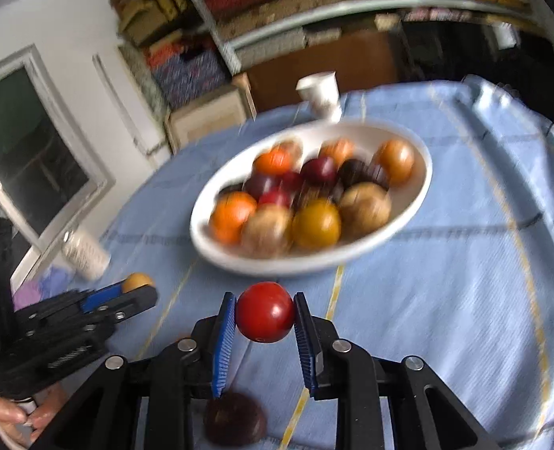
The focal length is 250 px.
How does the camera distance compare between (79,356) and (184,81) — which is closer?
(79,356)

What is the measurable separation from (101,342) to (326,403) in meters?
0.14

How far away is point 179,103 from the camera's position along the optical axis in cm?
147.5

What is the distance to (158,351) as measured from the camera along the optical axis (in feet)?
0.59

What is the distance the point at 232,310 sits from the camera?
0.354ft

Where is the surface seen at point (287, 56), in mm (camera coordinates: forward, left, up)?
(1052, -66, 879)

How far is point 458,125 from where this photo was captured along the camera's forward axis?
10.72 inches

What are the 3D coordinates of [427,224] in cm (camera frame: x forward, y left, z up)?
(18.1, -12.9, 0.2)

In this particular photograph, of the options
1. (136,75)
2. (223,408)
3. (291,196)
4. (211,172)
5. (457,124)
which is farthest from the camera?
(136,75)

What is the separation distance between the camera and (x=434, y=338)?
0.12m

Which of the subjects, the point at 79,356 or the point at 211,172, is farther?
the point at 211,172

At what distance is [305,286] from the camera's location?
0.18m

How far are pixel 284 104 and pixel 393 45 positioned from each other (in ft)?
2.21

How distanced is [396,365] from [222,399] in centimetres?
10.6

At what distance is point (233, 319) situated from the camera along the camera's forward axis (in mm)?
107

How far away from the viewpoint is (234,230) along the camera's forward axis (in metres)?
0.22

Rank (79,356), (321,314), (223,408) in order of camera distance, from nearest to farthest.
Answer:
(79,356), (223,408), (321,314)

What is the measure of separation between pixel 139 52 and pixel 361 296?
6.424ft

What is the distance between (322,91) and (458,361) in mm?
432

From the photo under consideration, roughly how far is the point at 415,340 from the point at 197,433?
157 mm

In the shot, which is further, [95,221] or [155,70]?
[155,70]

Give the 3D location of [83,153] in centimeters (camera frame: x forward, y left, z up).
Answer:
(106.1, 112.9, 44.1)

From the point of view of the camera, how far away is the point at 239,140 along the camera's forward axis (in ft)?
1.74
